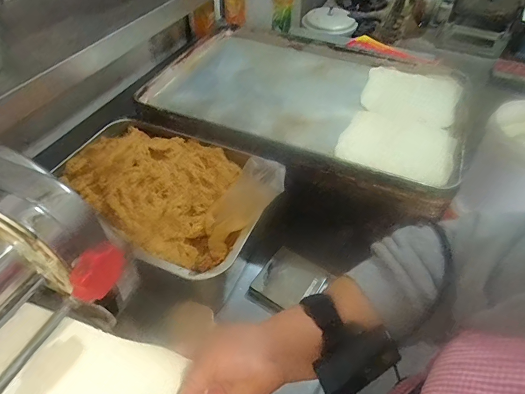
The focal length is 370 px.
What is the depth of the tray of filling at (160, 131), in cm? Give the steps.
Edge pixels: (51, 170), (253, 231)
True span ≈ 34.1 cm
Span in the image = sqrt((253 - 51)^2 + (231 - 170)^2) = 211 px
Depth = focal length * true span / span in the image = 370 * 34.1 / 211 = 59.8 cm
